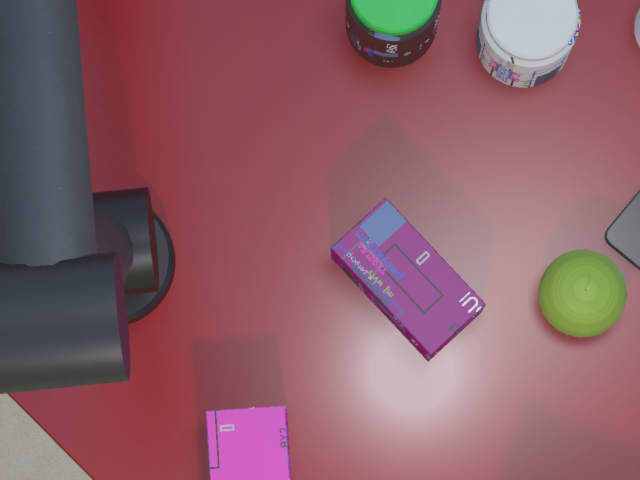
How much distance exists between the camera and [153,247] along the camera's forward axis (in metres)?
2.108

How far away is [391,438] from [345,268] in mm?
155

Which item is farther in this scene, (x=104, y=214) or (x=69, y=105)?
(x=104, y=214)

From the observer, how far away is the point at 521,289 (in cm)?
223.7

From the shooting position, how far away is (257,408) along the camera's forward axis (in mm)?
2148

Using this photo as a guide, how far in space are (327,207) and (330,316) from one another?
96mm

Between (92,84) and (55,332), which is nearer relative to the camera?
(55,332)

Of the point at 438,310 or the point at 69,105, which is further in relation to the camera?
the point at 438,310

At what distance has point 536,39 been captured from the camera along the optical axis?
2139 millimetres

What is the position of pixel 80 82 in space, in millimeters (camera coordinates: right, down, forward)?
(-167, -110, 1780)

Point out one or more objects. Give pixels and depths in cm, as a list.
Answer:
- box [407,279]: 216.1 cm

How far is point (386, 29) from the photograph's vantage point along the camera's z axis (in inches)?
83.32

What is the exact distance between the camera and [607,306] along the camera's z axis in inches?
85.46

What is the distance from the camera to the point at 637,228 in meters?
2.234

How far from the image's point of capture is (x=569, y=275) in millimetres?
2172

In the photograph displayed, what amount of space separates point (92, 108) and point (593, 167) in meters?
0.444

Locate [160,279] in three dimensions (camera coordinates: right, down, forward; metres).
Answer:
(-0.137, 0.034, 2.206)

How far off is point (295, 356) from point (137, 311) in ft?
0.474
